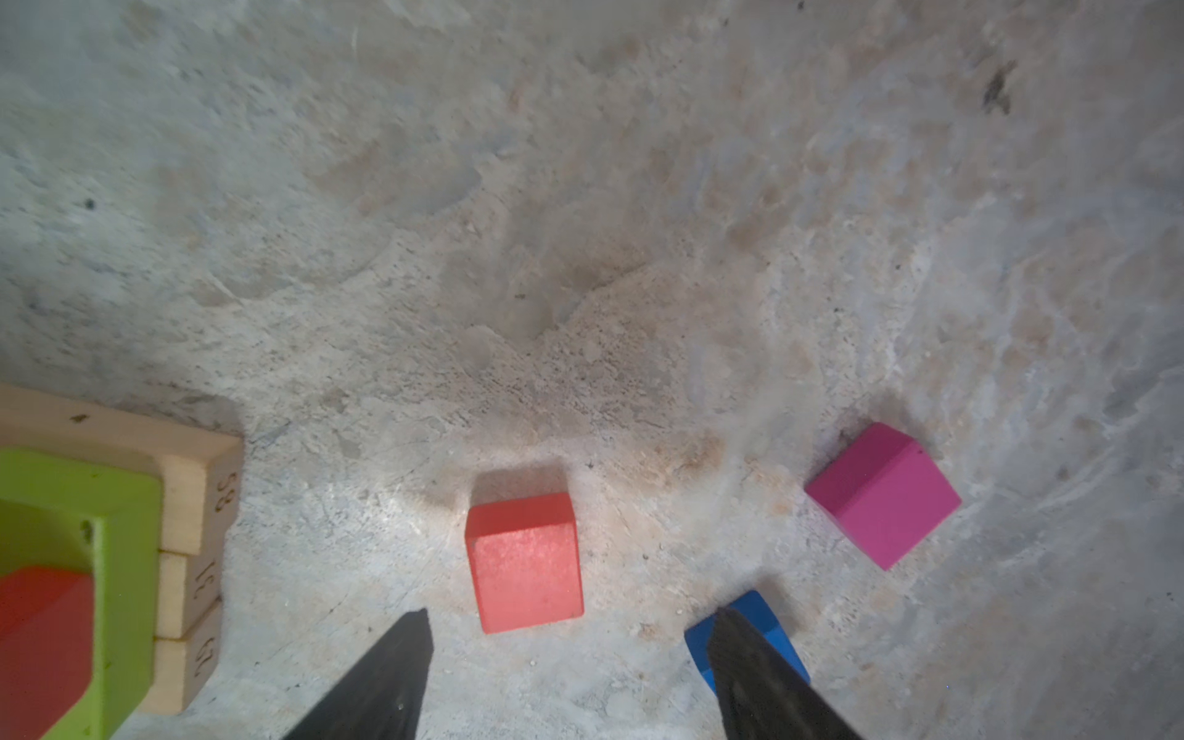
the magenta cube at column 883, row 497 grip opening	3 centimetres
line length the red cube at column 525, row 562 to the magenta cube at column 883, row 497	10 centimetres
